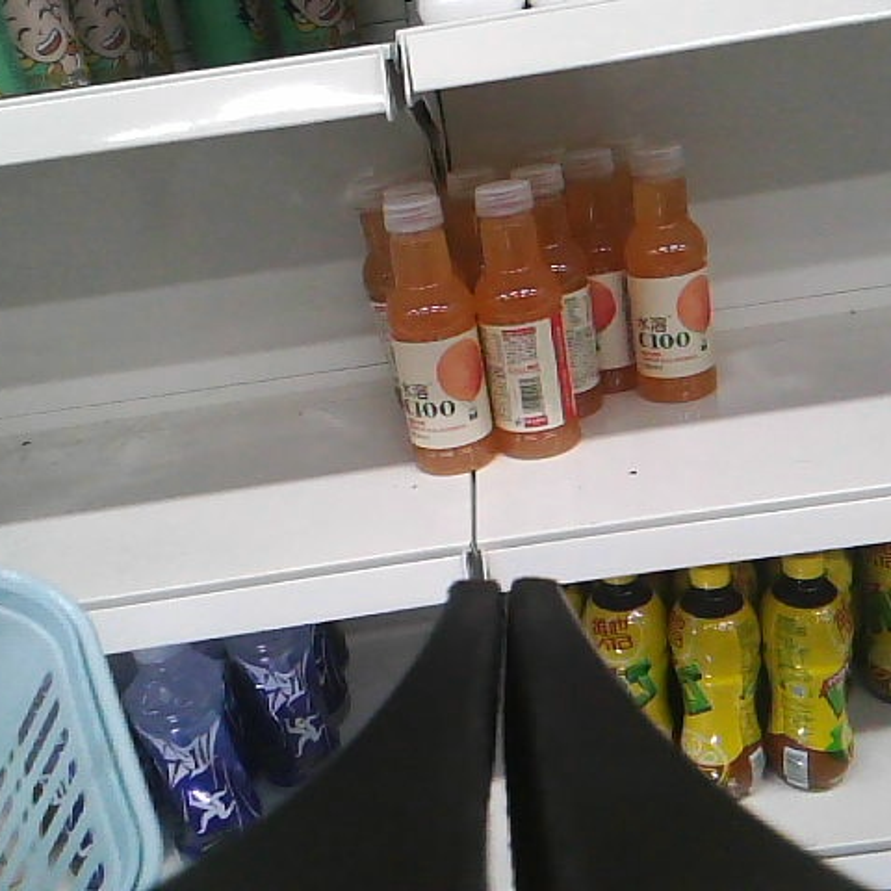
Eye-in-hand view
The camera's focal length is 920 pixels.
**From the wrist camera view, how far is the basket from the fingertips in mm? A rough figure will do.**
341 millimetres, roughly.

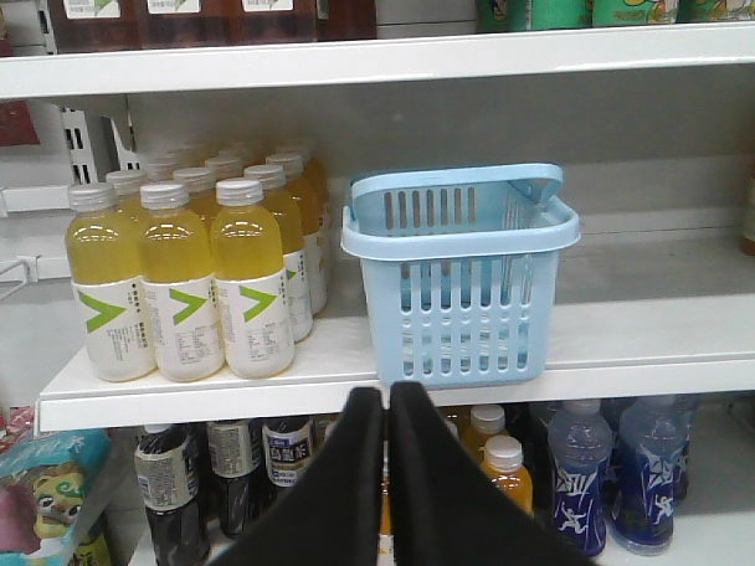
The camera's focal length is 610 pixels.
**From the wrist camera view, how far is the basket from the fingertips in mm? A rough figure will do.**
360 millimetres, roughly.

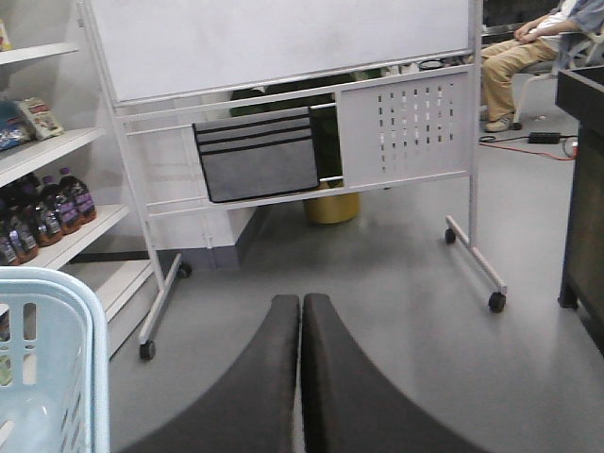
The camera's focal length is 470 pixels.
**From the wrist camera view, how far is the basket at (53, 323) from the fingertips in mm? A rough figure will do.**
266 millimetres, roughly.

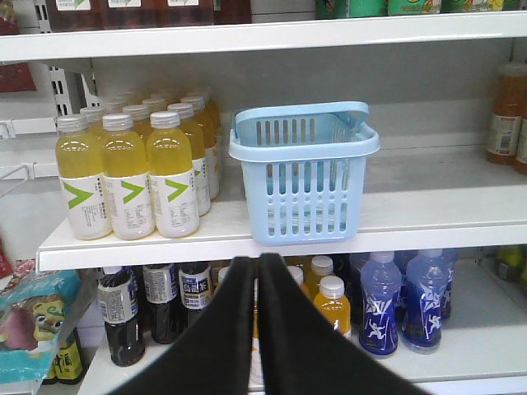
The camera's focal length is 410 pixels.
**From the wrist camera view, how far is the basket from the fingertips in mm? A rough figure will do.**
390 millimetres, roughly.

